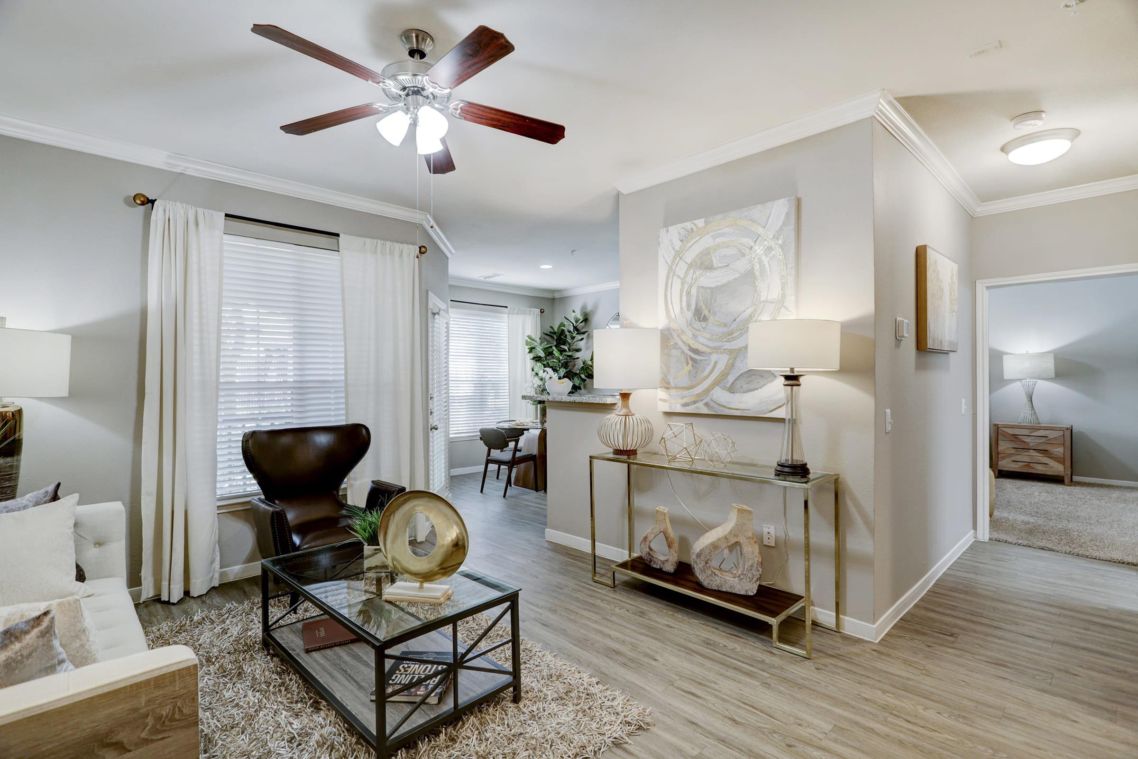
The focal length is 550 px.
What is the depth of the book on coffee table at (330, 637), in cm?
253.3
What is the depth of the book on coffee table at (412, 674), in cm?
219.1
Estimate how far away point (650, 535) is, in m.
3.178
